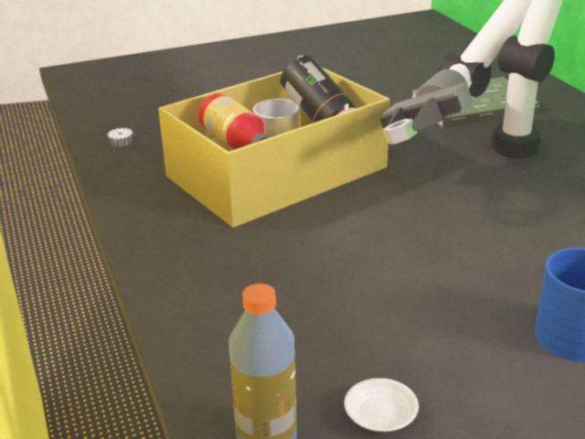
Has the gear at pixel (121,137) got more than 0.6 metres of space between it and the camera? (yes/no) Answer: yes
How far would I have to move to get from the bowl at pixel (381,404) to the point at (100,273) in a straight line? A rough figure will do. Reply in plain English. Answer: The 3D distance between the bowl at pixel (381,404) and the point at (100,273) comes to 2.0 metres.
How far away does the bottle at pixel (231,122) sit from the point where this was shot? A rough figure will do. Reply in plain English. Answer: The picture puts the bottle at pixel (231,122) at a depth of 1.2 metres.
